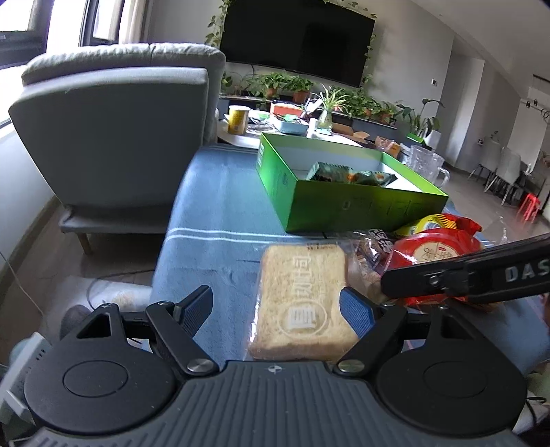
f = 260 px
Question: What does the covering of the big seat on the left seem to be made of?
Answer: It seems to be made of fabric.

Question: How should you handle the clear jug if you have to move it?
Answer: Hold its handle and keep it upright.

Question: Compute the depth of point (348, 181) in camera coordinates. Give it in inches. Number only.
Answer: 11.6

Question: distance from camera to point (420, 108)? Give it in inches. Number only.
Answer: 111.3

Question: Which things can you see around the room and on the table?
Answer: I can see a padded seat, a table, an open box, some packets, a jug, potted plants and a dark screen.

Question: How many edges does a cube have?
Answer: A cube has twelve edges.

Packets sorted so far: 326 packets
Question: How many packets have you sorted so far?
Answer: I have sorted 326 packets so far.

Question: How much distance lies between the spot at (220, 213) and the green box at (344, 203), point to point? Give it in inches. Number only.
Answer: 6.0

